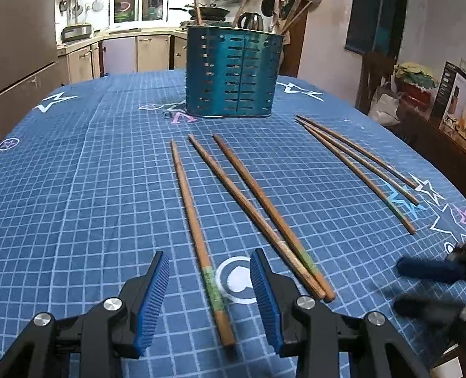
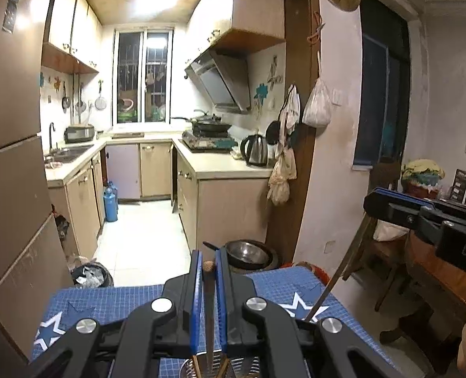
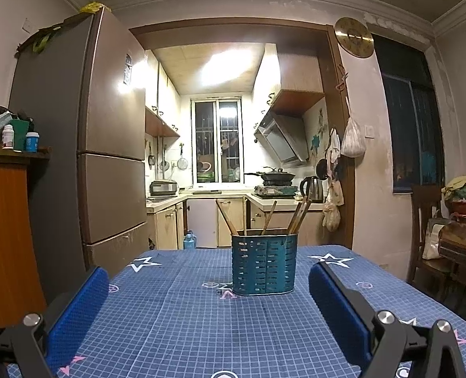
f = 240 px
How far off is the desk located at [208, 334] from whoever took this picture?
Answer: 0.362 m
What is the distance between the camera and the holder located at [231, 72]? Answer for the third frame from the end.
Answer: 0.325 m
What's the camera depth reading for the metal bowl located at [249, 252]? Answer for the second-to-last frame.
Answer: 1.598 m
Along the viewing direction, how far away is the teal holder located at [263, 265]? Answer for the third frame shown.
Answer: 0.513 m
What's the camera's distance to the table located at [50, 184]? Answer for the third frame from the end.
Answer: 0.201 m
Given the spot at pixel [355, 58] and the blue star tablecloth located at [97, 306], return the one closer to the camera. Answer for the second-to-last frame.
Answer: the blue star tablecloth located at [97, 306]
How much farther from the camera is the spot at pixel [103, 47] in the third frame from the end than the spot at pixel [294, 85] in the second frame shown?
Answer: 0.904 m
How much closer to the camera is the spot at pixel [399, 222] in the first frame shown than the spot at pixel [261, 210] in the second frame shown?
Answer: 1.446 m
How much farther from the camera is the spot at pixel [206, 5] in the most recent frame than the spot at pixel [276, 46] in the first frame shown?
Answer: 1.108 m
